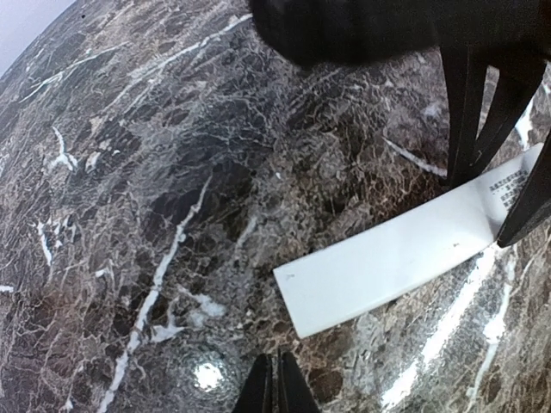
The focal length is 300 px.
true distance the spot at (81, 336) to the spot at (173, 395) ... 0.07 m
the spot at (107, 256) ↔ the spot at (440, 226) distance ... 0.17 m
the spot at (500, 136) range from camera ... 0.10 m
